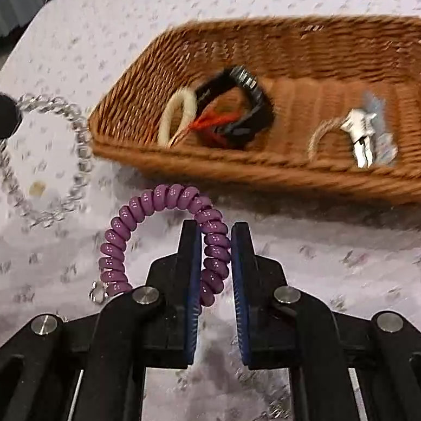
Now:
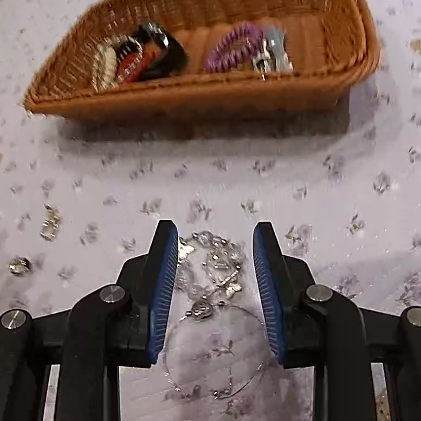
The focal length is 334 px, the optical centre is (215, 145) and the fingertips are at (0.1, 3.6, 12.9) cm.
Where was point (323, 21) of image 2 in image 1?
[418, 93]
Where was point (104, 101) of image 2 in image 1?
[184, 163]
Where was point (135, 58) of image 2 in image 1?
[213, 105]
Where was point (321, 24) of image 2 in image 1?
[416, 96]
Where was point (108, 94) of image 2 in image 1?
[190, 157]
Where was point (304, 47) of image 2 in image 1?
[400, 124]
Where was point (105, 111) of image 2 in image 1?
[181, 170]
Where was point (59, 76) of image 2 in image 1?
[124, 110]
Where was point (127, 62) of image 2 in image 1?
[206, 109]
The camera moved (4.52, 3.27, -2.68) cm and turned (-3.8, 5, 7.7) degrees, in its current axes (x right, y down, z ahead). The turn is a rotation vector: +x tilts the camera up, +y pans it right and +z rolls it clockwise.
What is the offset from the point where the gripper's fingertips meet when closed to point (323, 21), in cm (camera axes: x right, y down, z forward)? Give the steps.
Same point in image 1: (418, 93)
Lens distortion: too large to triangulate
Estimated depth ≈ 29.1 cm
Right of the camera ≈ 10.3 cm
Down from the camera ≈ -11.9 cm
From the fingertips = (right, down, depth) - fingertips = (10.3, -11.9, 29.1) - (0.1, 3.6, 12.9) = (10.2, -15.5, 16.2) cm
Between the fingers? no
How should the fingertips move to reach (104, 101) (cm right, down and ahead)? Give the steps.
Same point in image 1: (184, 163)
Lens distortion: too large to triangulate
Estimated depth ≈ 22.2 cm
Right of the camera ≈ -7.8 cm
Down from the camera ≈ -3.1 cm
From the fingertips = (right, down, depth) - fingertips = (-7.8, -3.1, 22.2) - (0.1, 3.6, 12.9) = (-7.9, -6.7, 9.3) cm
Between the fingers? no
